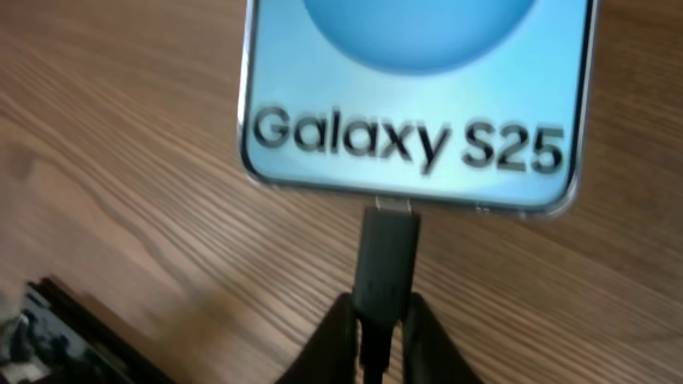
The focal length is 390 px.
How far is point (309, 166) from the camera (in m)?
0.082
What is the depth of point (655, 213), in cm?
21.7
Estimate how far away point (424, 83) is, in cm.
7.8
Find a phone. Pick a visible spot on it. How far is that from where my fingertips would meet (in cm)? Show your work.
Where the fingertips would meet: pixel (379, 309), depth ≈ 9.5 cm
Phone: pixel (417, 49), depth ≈ 7.8 cm
Ahead = object depth - fingertip depth = 7.8 - 9.5 = -1.7 cm
Right of the fingertips ≈ 0.8 cm
Down from the fingertips ≈ -5.8 cm
Straight-line distance = √(ahead² + right² + down²) = √((-1.7)² + 0.8² + (-5.8)²) = 6.1 cm
